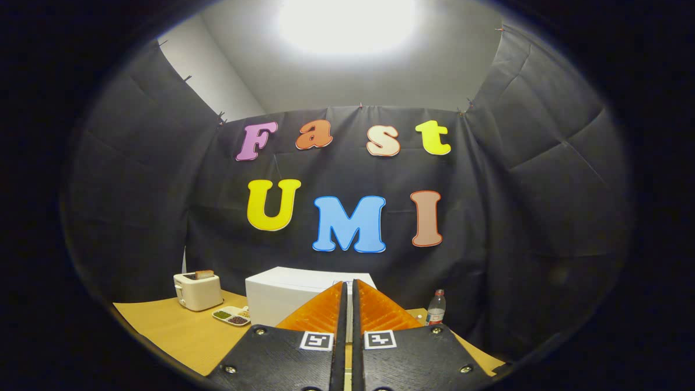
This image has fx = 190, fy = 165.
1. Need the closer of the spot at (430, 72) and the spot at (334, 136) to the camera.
spot at (334, 136)
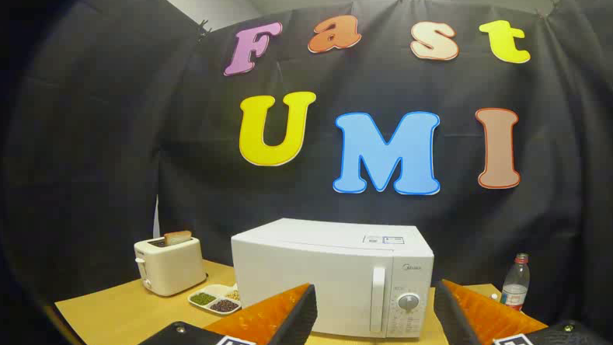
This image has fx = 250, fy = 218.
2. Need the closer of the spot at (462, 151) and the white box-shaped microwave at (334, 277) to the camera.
white box-shaped microwave at (334, 277)
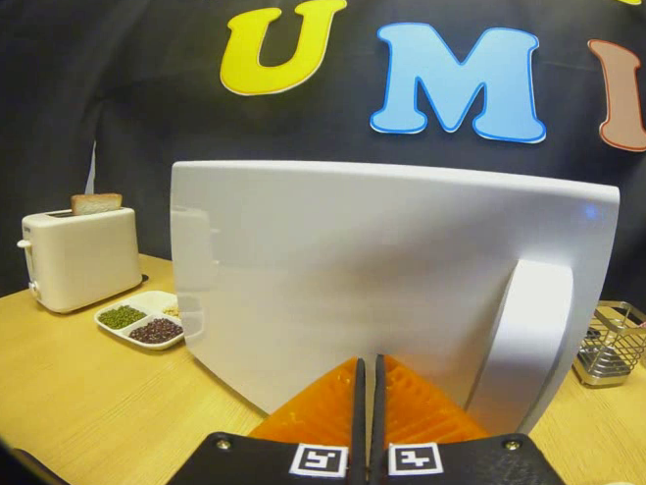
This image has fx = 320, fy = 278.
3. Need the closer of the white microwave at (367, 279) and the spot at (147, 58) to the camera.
white microwave at (367, 279)
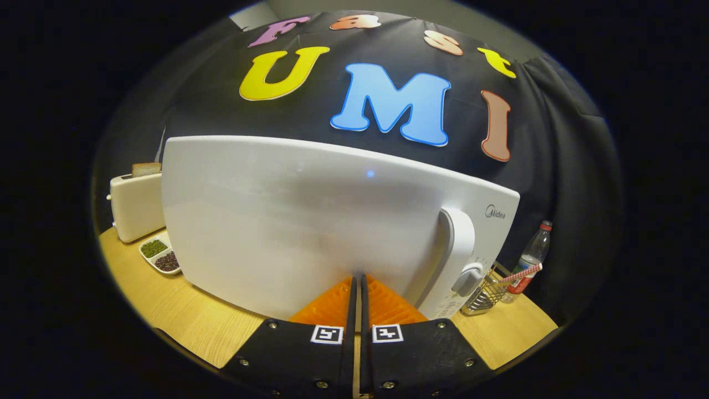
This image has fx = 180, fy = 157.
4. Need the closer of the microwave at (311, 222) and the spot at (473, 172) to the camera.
microwave at (311, 222)
